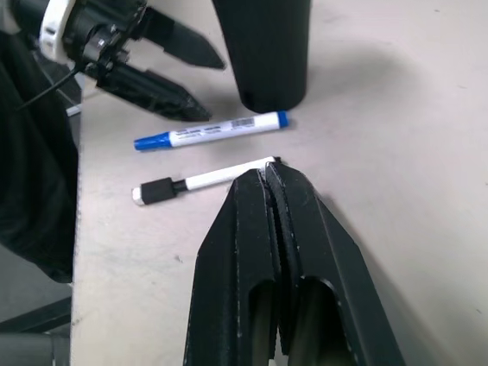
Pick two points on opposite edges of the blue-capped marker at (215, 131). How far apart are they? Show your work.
Actual size ≈ 12.8 cm
Endpoints: (135, 146), (287, 118)
Apparent size = √((287 - 135)² + (146 - 118)²) = 155 px
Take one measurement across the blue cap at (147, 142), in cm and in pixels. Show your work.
Actual size ≈ 3.1 cm
Endpoints: (134, 144), (169, 139)
Apparent size = √((169 - 134)² + (144 - 139)²) = 35 px
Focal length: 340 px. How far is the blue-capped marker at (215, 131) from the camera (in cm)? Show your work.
Depth = focal length · actual size / apparent size = 340 · 12.8 / 155 = 28.1 cm
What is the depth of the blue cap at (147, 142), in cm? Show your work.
Depth = focal length · actual size / apparent size = 340 · 3.1 / 35 = 30.1 cm
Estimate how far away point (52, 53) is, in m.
0.21
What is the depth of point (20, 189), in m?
0.69
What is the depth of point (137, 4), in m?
0.23
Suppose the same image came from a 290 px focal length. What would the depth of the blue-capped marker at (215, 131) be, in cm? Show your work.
Depth = focal length · actual size / apparent size = 290 · 12.8 / 155 = 23.9 cm
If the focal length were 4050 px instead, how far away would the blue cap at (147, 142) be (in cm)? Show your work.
Depth = focal length · actual size / apparent size = 4050 · 3.1 / 35 = 358.7 cm
